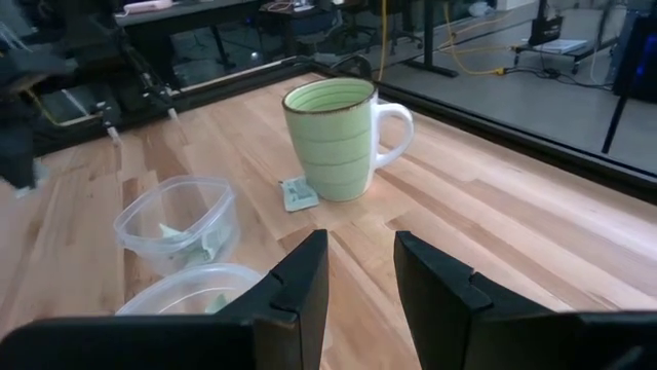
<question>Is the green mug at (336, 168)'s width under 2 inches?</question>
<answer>no</answer>
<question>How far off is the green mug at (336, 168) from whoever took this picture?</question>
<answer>Estimated at 30.7 centimetres.</answer>
